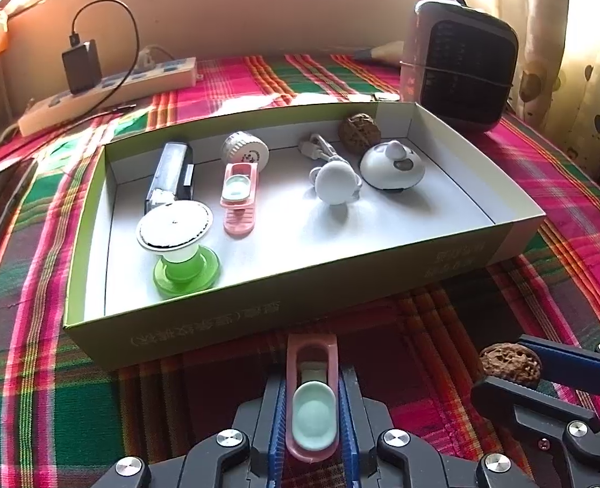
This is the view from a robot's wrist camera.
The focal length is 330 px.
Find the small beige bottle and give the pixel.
I can't answer that: there isn't a small beige bottle in the photo.
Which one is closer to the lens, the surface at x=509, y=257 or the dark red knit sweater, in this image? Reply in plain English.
This image doesn't seem to have a dark red knit sweater in it.
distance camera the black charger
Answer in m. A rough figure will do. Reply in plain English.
The black charger lies at roughly 0.31 m from the camera.
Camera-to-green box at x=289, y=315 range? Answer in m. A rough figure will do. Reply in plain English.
From the look of it, the green box at x=289, y=315 is 0.13 m from the camera.
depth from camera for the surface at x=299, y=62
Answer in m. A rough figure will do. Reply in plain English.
The estimated depth of the surface at x=299, y=62 from the camera is 0.45 m.
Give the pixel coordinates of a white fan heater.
I don't see any white fan heater in this image.
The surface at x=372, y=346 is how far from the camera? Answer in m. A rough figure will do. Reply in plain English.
Measured from the camera, the surface at x=372, y=346 is 0.13 m away.
